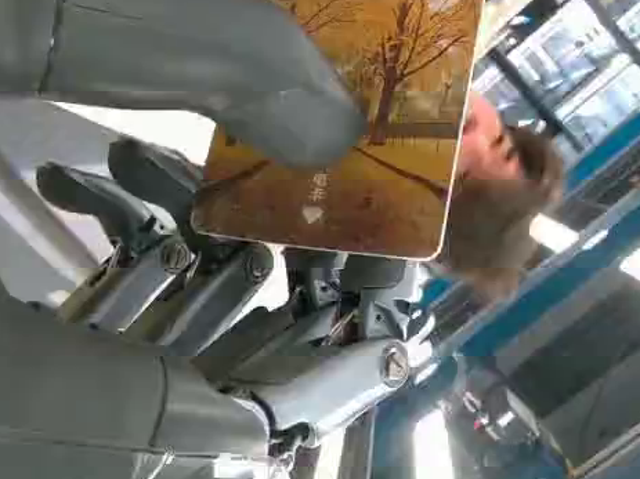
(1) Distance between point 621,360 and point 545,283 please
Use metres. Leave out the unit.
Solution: 0.67
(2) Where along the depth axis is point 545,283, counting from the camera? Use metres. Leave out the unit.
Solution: 3.53
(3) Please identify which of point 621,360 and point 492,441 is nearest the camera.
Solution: point 492,441
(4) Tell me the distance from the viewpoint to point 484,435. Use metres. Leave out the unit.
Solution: 2.19
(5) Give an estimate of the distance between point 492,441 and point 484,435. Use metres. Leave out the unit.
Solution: 0.04
